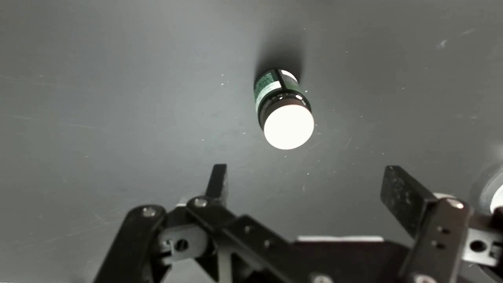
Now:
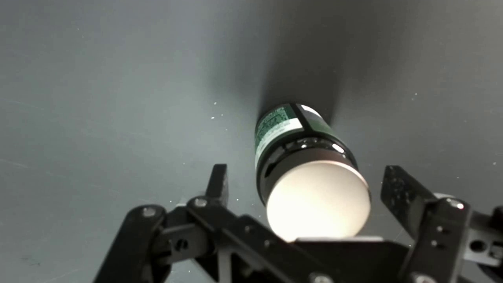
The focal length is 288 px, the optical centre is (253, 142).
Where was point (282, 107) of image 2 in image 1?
[269, 73]
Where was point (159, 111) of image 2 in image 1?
[194, 84]
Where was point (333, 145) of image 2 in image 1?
[296, 96]
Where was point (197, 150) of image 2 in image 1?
[220, 105]
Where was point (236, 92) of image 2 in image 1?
[240, 66]
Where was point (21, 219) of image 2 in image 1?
[117, 161]
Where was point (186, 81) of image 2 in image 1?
[208, 63]
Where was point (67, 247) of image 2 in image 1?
[146, 175]
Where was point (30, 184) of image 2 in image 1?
[120, 139]
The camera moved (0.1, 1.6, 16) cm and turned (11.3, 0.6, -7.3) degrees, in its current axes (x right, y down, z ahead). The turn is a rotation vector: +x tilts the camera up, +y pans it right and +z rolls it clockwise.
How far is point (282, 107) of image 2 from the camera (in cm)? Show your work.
In image 1: (269, 73)
Lens distortion: small
Without the rotation = (269, 73) rotated by (-11.3, -0.6, 7.3) degrees = (270, 133)
Parallax in y = 133 - 107 = 26 px
Pixels from centre = 133 - 142 = -9 px
Depth = (focal length · move down - pixels from centre · move ahead) / parallax = (288 · 1.6 - (-9) · 16) / 26 = (460.8 - (-144)) / 26 = 604.8 / 26 = 23.3 cm
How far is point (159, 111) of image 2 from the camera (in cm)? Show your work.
In image 1: (194, 84)
Lens distortion: small
Without the rotation = (194, 84) rotated by (-11.3, -0.6, 7.3) degrees = (196, 134)
Parallax in x = 196 - 159 = 37 px
Pixels from centre = 196 - 253 = -57 px
Depth = (focal length · move right - pixels from centre · move ahead) / parallax = (288 · 0.1 - (-57) · 16) / 37 = (28.8 - (-912)) / 37 = 940.8 / 37 = 25.4 cm
